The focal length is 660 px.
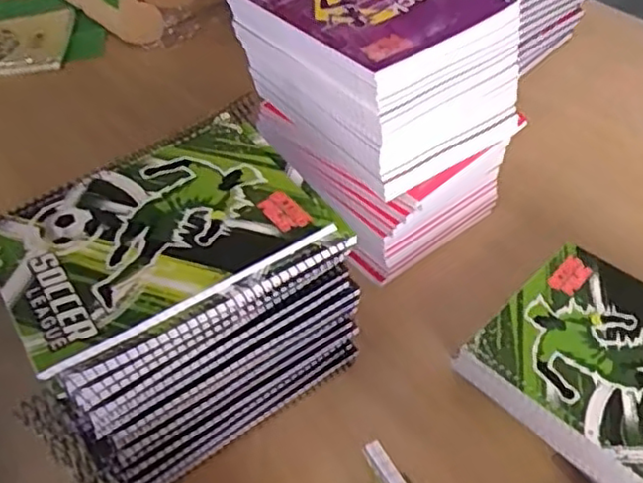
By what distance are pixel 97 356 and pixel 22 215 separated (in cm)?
14.8

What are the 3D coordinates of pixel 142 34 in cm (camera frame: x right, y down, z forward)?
(-28.0, -32.5, 103.5)

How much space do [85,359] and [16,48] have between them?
81.5 centimetres

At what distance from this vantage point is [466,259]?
664mm

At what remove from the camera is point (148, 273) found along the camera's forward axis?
426mm

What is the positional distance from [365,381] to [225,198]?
201 millimetres

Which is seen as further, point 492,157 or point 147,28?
point 147,28

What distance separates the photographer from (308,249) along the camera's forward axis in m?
0.442

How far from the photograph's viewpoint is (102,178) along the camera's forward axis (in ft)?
1.626

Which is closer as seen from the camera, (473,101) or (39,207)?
(39,207)

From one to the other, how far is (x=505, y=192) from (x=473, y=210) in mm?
52

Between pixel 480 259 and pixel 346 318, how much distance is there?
20.3cm

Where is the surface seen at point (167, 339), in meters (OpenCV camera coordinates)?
(-0.094, 0.060, 0.404)

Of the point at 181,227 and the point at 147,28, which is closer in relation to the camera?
the point at 181,227

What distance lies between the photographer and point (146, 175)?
1.635 ft

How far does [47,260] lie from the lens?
44.3cm

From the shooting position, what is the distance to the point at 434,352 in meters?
0.554

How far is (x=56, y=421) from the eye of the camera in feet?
1.272

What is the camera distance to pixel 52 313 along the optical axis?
0.410 metres

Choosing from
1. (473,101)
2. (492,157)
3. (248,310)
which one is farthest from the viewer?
(492,157)

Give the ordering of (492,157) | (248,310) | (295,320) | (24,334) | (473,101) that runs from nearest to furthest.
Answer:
(24,334), (248,310), (295,320), (473,101), (492,157)

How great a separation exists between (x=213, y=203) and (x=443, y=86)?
20.3 centimetres

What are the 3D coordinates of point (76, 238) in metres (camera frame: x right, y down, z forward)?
(-0.168, -0.002, 0.455)
